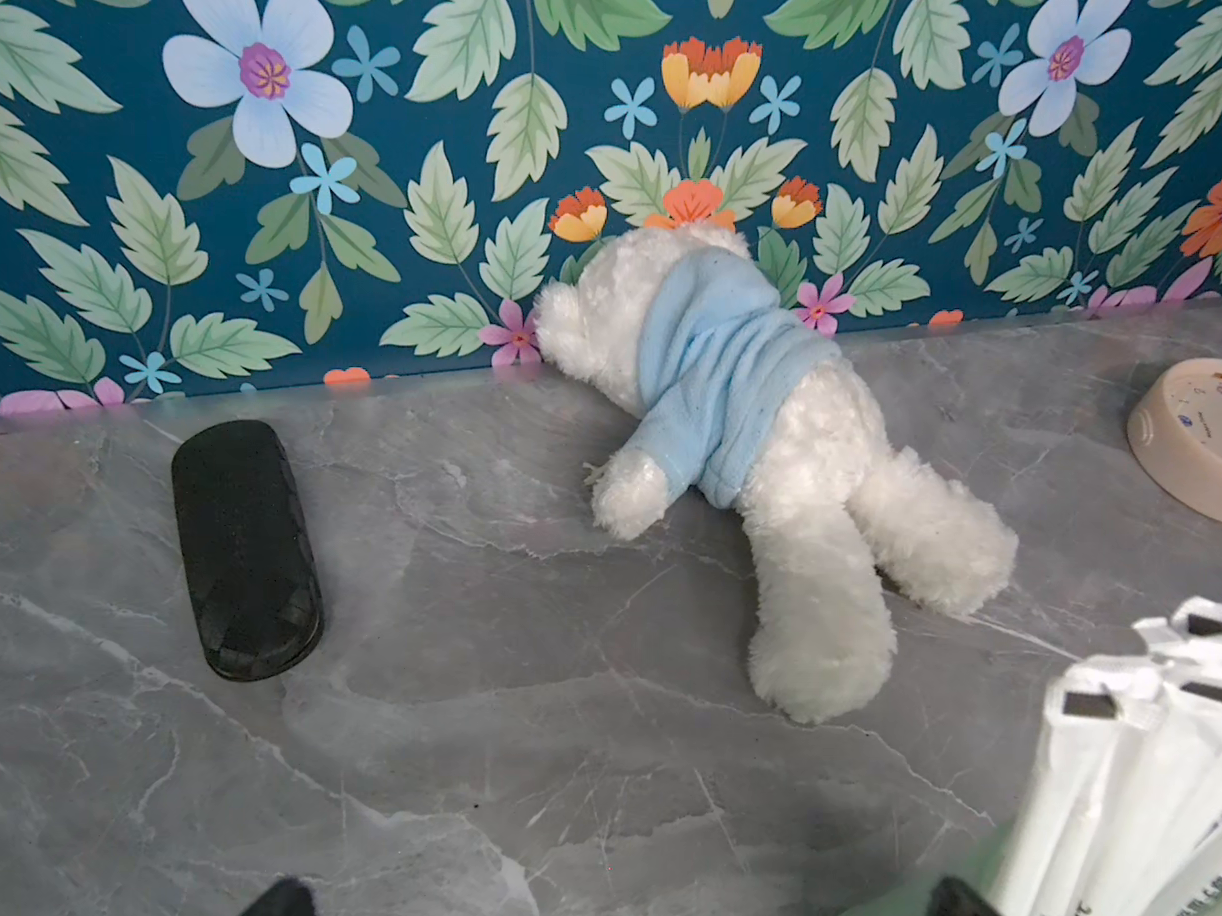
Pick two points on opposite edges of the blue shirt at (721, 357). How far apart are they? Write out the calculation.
Actual size ≈ 11.8 cm
Edges: (651, 456), (773, 286)
Size in the image = sqrt((773 - 651)^2 + (456 - 286)^2) = 209 px
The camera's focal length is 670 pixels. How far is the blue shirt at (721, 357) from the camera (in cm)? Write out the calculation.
Depth = focal length * actual size / size in the image = 670 * 11.8 / 209 = 37.8 cm
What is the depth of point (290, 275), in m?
0.430
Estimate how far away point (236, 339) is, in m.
0.453
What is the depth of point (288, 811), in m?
0.320
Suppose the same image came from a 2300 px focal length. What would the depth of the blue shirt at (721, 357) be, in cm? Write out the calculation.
Depth = focal length * actual size / size in the image = 2300 * 11.8 / 209 = 129.9 cm
